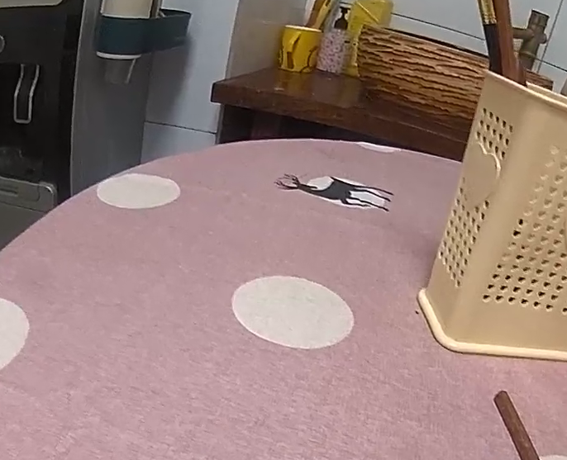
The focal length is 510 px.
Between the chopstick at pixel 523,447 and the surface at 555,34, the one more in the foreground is the chopstick at pixel 523,447.
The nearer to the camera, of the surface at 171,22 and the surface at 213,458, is the surface at 213,458.
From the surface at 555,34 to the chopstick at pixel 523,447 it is 1174 mm.
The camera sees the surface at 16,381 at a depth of 212 mm.
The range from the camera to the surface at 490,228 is 246 mm.
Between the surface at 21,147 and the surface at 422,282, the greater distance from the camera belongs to the surface at 21,147.
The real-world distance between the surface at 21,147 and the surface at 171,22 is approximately 332 mm.
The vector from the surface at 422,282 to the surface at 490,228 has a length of 107 mm.
